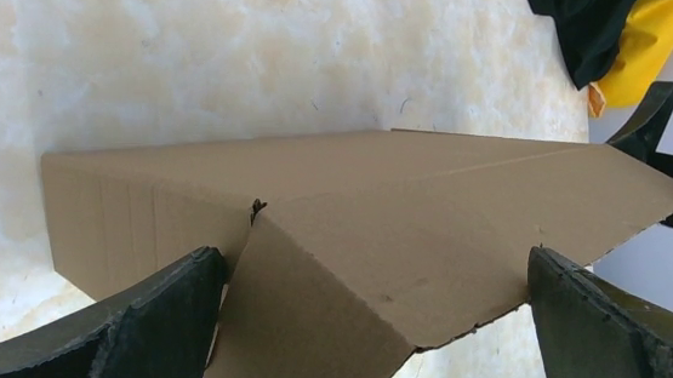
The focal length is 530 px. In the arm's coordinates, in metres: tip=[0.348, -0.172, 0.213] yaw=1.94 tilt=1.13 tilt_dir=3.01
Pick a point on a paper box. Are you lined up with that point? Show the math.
Paper box: at (374, 228)
Going straight down, the gripper lands at: (373, 260)
Error right in the image ≈ -0.005 m
Error up in the image ≈ 0.009 m
Image right, in the arm's axes = (cos(yaw), sin(yaw)) = (cos(1.94), sin(1.94)) = (-0.361, 0.933)
Image up, in the arm's axes = (-sin(yaw), cos(yaw)) = (-0.933, -0.361)
Move = error right * image right + error up * image up = -0.005 * (-0.361, 0.933) + 0.009 * (-0.933, -0.361) = (-0.007, -0.008) m
Target = tip + move = (0.348, -0.172) + (-0.007, -0.008) = (0.341, -0.180) m
Distance to move = sqrt((-0.007)^2 + (-0.008)^2) = 0.011 m
Lined up (within 0.02 m)? 0.011 < 0.02, so yes
